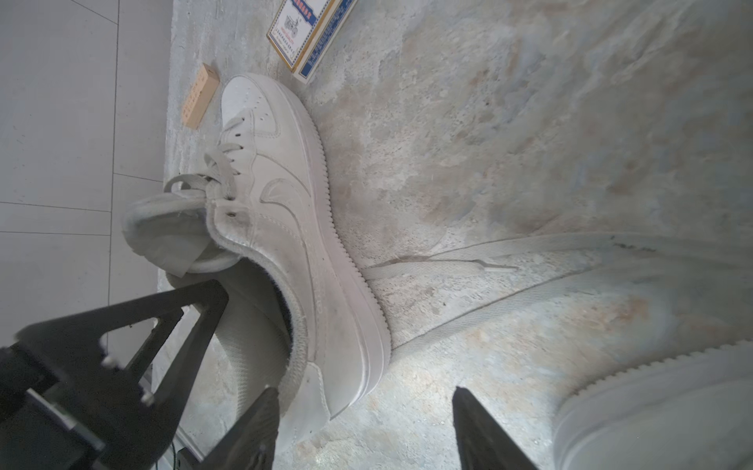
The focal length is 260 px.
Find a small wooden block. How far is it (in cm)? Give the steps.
Pixel: (199, 94)
Opposite edges: (186, 126), (212, 69)
Apparent span = √((212 - 186)² + (126 - 69)²) = 63 px
Physical span ≈ 8.2 cm
Distance from the camera = focal length × physical span / apparent span = 260 × 8.2 / 63 = 33.8 cm
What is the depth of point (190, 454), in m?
0.387
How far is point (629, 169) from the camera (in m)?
0.131
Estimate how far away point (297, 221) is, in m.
0.179
